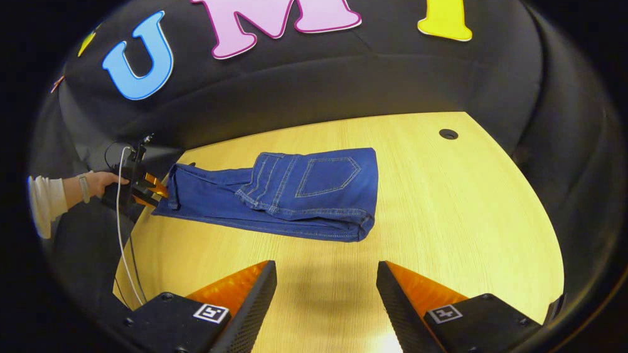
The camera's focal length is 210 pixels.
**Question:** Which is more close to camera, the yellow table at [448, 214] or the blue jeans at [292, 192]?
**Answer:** The closer one is the yellow table.

